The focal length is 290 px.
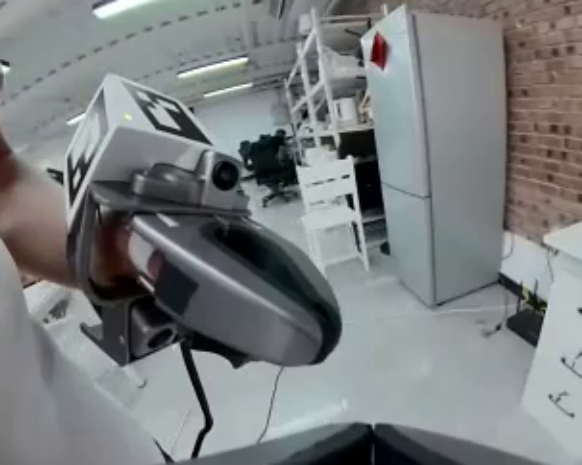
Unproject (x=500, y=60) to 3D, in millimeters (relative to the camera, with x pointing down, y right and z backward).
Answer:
(-934, 982, -1156)

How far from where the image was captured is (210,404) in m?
1.487

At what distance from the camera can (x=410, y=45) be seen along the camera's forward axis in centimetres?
110.9

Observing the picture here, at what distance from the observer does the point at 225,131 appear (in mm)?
6264

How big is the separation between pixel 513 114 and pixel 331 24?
1668 mm

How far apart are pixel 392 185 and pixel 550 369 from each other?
4.280 ft

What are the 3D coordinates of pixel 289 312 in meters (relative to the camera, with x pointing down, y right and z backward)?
(0.034, -0.002, -0.123)

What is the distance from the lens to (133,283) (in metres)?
0.164

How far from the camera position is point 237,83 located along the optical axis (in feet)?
19.695

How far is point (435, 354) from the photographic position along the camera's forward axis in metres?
1.254

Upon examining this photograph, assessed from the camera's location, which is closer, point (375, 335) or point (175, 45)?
point (375, 335)

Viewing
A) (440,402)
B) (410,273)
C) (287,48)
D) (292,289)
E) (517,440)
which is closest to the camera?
(292,289)

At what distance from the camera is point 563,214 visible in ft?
3.443

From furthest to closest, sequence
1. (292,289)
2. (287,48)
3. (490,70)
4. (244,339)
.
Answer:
(287,48) > (490,70) > (292,289) > (244,339)

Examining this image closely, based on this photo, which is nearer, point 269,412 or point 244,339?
point 244,339

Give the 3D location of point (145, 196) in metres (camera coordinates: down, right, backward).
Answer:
(-0.020, -0.080, -0.162)

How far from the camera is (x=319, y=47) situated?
227.0cm

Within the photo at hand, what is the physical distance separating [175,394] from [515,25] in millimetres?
2819

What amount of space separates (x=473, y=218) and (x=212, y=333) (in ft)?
5.440

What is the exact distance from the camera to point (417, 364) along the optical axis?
4.067ft

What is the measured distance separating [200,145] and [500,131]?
1.650 meters

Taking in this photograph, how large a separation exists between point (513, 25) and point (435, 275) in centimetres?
144.3

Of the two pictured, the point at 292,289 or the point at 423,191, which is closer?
the point at 292,289
